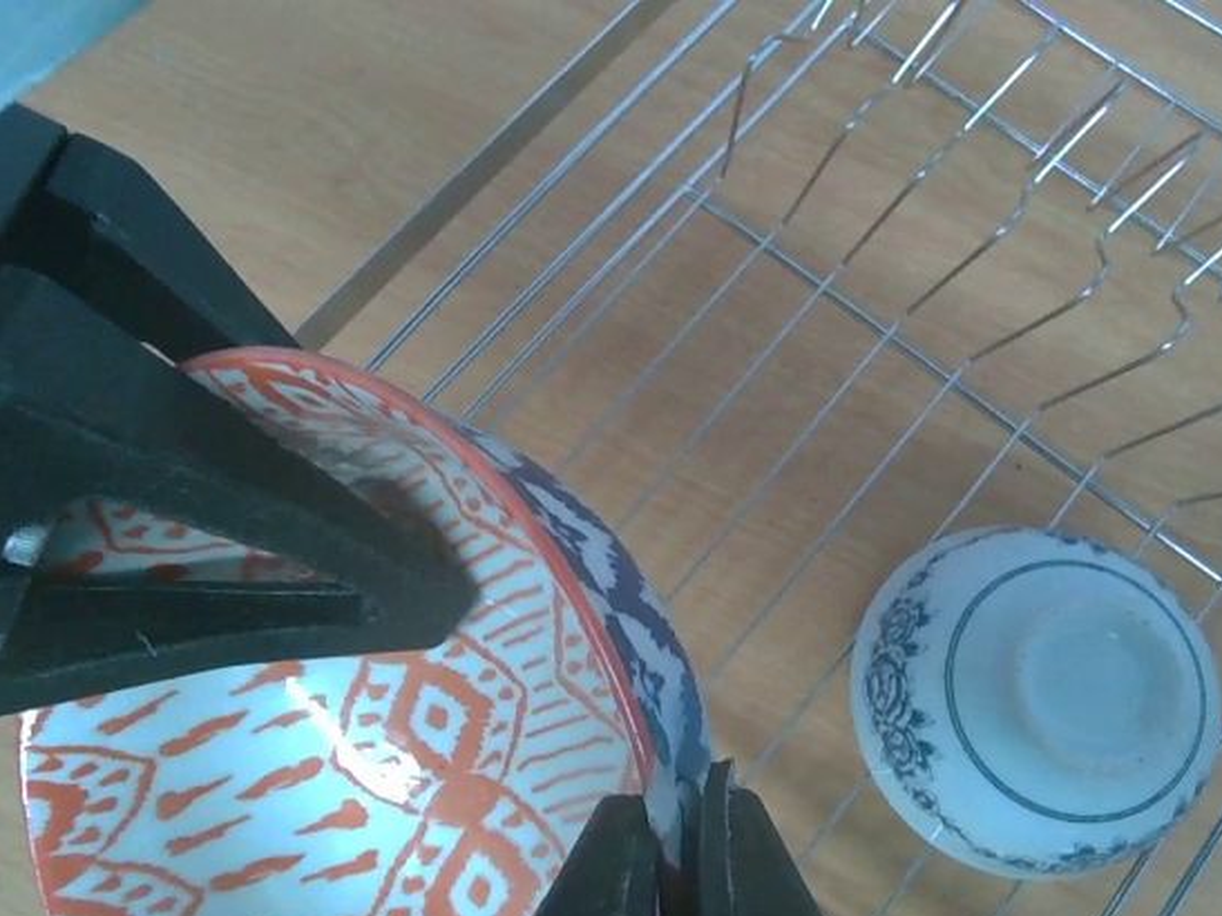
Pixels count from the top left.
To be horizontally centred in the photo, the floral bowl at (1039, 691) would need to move left.
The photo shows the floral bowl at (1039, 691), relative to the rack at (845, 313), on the right.
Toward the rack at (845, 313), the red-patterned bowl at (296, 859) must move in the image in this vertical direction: up.
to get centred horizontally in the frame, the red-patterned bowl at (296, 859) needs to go right.
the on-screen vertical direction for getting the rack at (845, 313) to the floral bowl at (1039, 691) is down
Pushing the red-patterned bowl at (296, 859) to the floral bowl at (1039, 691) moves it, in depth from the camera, farther
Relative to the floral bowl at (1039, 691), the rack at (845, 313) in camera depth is farther.
